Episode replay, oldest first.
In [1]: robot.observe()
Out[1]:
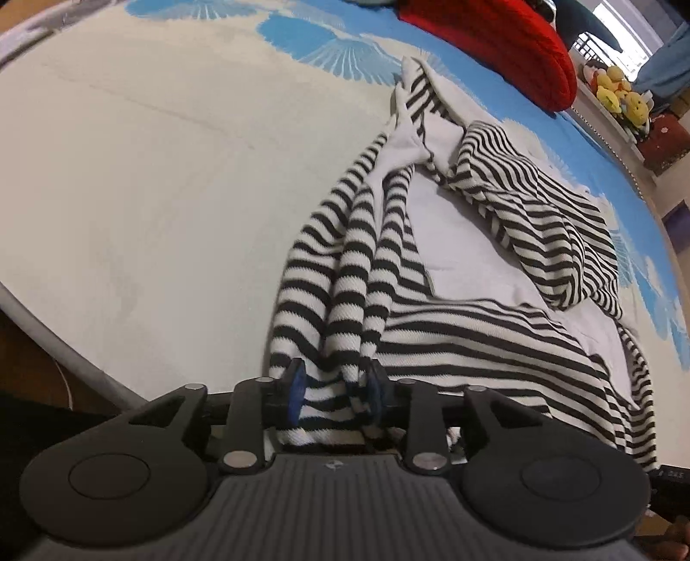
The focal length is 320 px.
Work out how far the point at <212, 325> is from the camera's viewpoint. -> Around 7.0 in
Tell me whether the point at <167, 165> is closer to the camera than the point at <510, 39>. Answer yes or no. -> Yes
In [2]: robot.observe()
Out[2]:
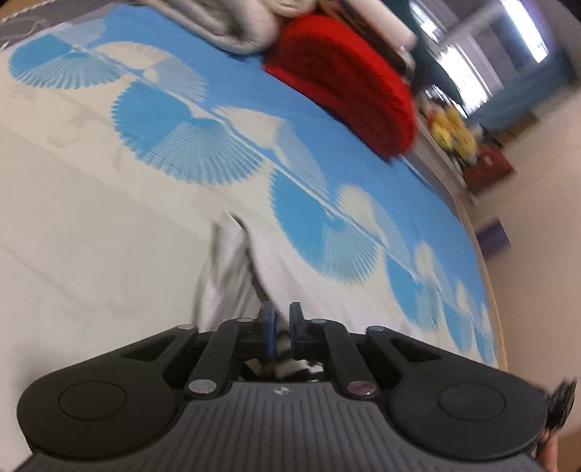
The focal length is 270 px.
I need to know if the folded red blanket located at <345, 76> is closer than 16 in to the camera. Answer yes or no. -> No
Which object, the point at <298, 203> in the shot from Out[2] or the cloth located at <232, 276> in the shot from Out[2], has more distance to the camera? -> The point at <298, 203> in the shot from Out[2]
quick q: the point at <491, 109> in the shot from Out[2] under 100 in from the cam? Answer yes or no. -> Yes
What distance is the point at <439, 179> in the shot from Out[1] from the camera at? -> Around 12.2 in
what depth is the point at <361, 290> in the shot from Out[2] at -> Around 18.1 in
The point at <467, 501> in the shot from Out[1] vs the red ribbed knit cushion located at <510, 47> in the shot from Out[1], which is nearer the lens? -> The point at <467, 501> in the shot from Out[1]
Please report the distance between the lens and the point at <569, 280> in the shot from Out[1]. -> Around 10.5 in
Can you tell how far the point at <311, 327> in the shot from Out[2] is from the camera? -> Around 4.1 in
